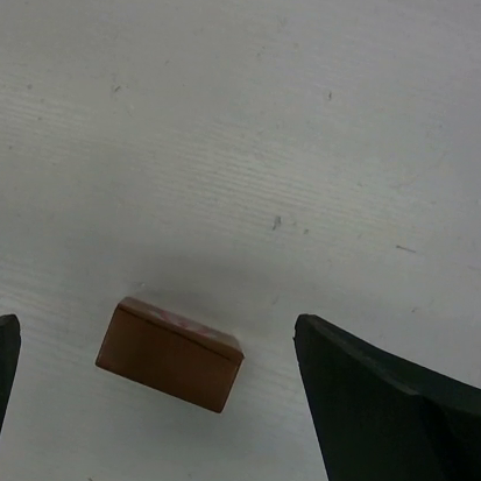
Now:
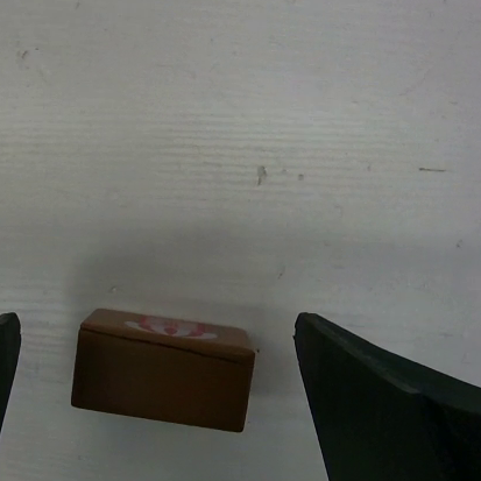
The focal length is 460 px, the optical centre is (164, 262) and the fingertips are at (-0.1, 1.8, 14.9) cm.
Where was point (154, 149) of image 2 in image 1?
[199, 184]
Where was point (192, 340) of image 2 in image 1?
[198, 334]
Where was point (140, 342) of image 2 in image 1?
[159, 328]
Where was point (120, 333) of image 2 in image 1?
[146, 317]
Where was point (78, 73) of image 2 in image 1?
[155, 113]
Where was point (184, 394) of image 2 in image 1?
[184, 373]
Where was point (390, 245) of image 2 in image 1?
[362, 298]
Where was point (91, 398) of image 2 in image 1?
[111, 363]
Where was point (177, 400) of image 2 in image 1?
[178, 377]
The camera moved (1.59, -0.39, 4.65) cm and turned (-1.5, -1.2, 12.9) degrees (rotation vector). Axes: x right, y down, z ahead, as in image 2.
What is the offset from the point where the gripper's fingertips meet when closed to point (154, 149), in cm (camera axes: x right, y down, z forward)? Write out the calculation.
Same point in image 1: (199, 184)
Lens distortion: small
Corrected for the turn = (199, 184) rotated by (1.5, 1.2, -12.9) degrees = (189, 165)
Parallax in x = 189 − 154 = 35 px
Pixels from centre = 189 − 164 = 25 px
Depth = (focal length × move right − pixels from centre × move ahead) ÷ parallax = (460 × 1.59 − 25 × 4.65) ÷ 35 = (731.4 − 116.25) ÷ 35 = 615.15 ÷ 35 = 17.6 cm
Right of the camera = (x − centre x) × depth ÷ focal length = (154 − 164) × 17.6 ÷ 460 = -0.4 cm
Down from the camera = (y − centre y) × depth ÷ focal length = (149 − 262) × 17.6 ÷ 460 = -4.3 cm
From the fingertips = (right, down, depth) − fingertips = (-0.4, -4.3, 17.6) − (-0.1, 1.8, 14.9) = (-0.3, -6.1, 2.7) cm
Would closing now pinch that exact spot? no
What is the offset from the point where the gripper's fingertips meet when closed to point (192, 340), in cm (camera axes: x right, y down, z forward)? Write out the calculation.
Same point in image 1: (198, 334)
Lens distortion: small
Corrected for the turn = (198, 334) rotated by (1.5, 1.2, -12.9) degrees = (221, 311)
Parallax in x = 221 − 192 = 29 px
Pixels from centre = 221 − 164 = 57 px
Depth = (focal length × move right − pixels from centre × move ahead) ÷ parallax = (460 × 1.59 − 57 × 4.65) ÷ 29 = (731.4 − 265.05) ÷ 29 = 466.35 ÷ 29 = 16.1 cm
Right of the camera = (x − centre x) × depth ÷ focal length = (192 − 164) × 16.1 ÷ 460 = 1.0 cm
Down from the camera = (y − centre y) × depth ÷ focal length = (340 − 262) × 16.1 ÷ 460 = 2.7 cm
From the fingertips = (right, down, depth) − fingertips = (1.0, 2.7, 16.1) − (-0.1, 1.8, 14.9) = (1.1, 0.9, 1.2) cm
Would closing now pinch that exact spot? maybe
